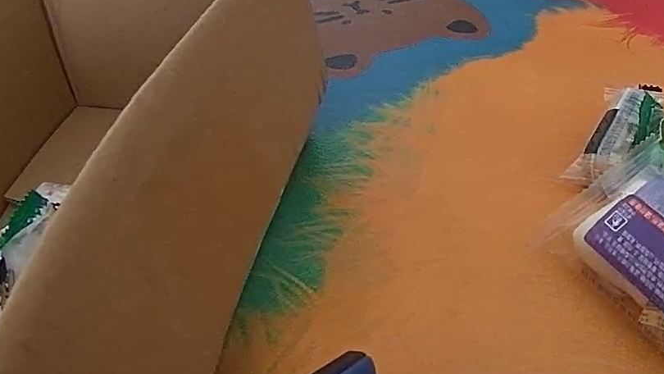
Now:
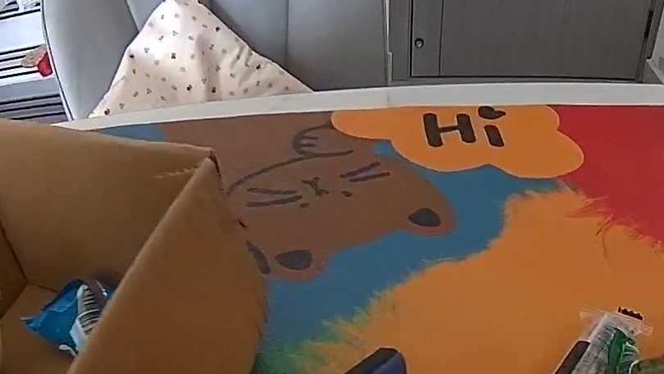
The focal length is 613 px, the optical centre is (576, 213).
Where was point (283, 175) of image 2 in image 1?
[325, 1]
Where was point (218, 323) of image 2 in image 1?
[284, 69]
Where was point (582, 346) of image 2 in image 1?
[612, 113]
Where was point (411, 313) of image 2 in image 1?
[453, 97]
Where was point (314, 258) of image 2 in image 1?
[359, 60]
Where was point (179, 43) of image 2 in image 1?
out of view
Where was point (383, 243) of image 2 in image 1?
[423, 46]
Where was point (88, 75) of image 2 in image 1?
out of view
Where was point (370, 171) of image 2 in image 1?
out of view
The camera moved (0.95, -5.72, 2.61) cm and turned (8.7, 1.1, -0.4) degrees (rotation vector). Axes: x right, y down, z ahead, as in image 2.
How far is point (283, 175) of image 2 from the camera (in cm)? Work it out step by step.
Match in image 1: (325, 1)
Lens distortion: too large to triangulate
Estimated depth ~ 32.5 cm
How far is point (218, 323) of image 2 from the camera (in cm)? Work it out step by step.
Match in image 1: (284, 69)
Lens distortion: too large to triangulate
Estimated depth ~ 17.0 cm
